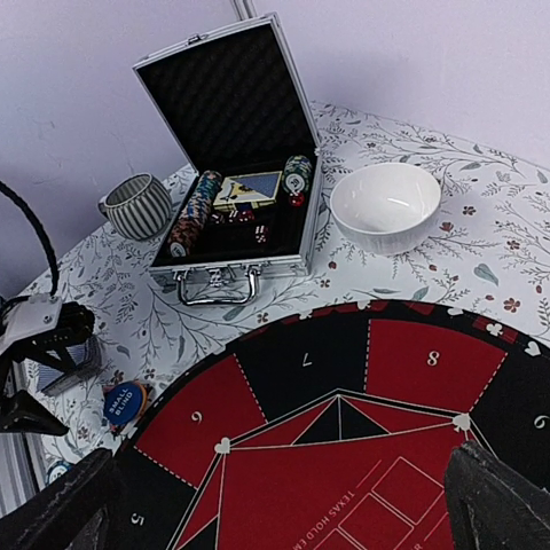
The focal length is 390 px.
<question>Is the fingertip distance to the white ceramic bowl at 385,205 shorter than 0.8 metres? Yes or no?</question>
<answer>yes</answer>
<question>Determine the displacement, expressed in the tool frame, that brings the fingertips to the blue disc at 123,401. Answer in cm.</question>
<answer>It's 16.0 centimetres to the left, 18.8 centimetres down and 21.3 centimetres forward.</answer>
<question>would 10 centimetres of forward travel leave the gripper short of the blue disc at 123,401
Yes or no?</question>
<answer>yes</answer>
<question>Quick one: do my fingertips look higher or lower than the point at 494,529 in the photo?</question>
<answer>The fingertips are higher in the photo.</answer>
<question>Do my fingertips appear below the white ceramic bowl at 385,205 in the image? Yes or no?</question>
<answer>Yes.</answer>
